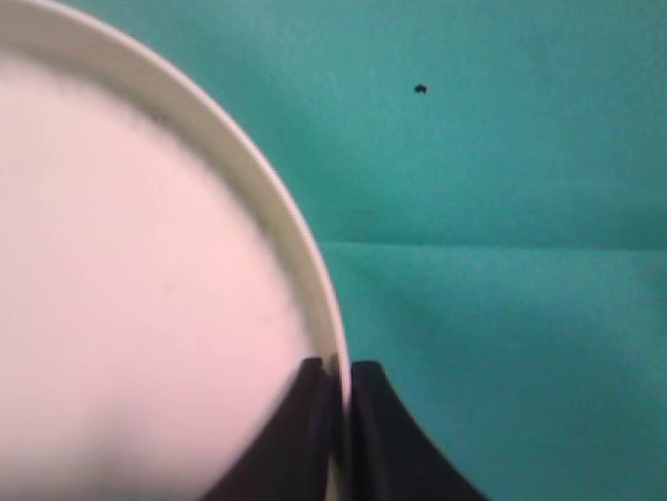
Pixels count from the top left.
does pixel (216,86) exceed 0.3 m in distance from the camera
Answer in JSON. Answer: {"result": false}
does pixel (163,410) exceed 0.05 m in distance from the camera
Answer in JSON. Answer: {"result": true}
does pixel (538,53) exceed 0.24 m in distance from the camera
Answer in JSON. Answer: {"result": false}
does pixel (596,414) exceed 0.09 m in distance from the camera
Answer in JSON. Answer: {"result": true}
